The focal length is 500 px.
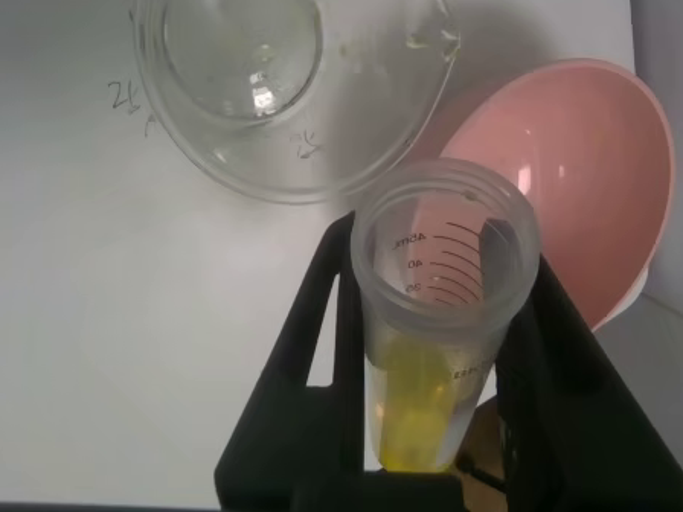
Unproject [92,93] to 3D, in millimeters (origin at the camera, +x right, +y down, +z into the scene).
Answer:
(-99, -65, 207)

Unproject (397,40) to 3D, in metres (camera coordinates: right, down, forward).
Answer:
(0.027, -0.103, 0.235)

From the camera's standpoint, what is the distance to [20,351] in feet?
0.784

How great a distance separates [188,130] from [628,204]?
0.226 metres

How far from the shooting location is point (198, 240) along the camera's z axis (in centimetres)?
24.5

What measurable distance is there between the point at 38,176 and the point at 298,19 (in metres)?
0.126

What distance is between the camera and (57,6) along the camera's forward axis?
0.631ft

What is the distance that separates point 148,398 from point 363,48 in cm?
21.0

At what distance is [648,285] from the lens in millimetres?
383

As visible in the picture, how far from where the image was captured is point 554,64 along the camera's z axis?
0.620 ft

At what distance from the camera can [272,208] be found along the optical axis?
0.820ft

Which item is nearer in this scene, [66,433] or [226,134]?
[226,134]

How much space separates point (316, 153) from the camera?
0.807 feet

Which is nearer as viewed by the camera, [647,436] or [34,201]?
[647,436]

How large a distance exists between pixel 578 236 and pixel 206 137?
207mm

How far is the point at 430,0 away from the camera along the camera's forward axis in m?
0.233

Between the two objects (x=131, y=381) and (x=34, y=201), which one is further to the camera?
(x=131, y=381)
